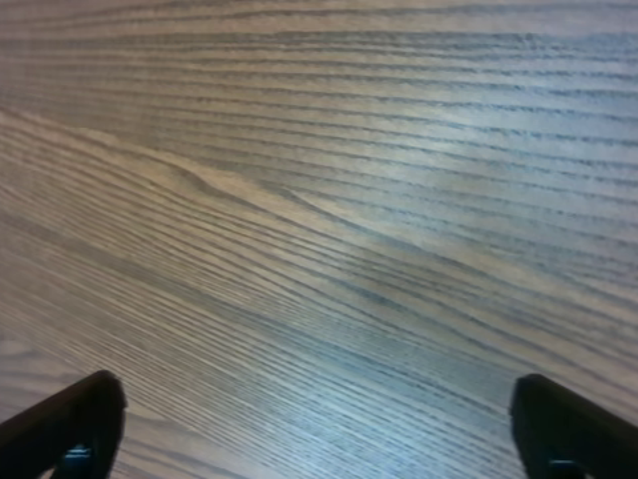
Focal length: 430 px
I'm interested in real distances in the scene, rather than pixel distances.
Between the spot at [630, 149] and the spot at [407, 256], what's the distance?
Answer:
10.5 cm
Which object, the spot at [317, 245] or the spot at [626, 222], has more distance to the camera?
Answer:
the spot at [317, 245]
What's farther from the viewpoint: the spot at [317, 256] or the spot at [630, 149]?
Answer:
the spot at [317, 256]
